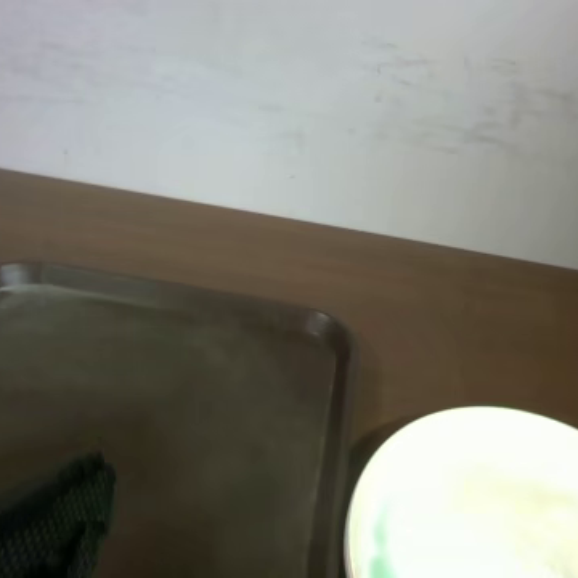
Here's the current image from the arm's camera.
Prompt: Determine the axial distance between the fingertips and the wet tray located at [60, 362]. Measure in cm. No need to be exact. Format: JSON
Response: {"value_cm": 22}

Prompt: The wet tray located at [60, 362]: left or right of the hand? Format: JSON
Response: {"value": "left"}

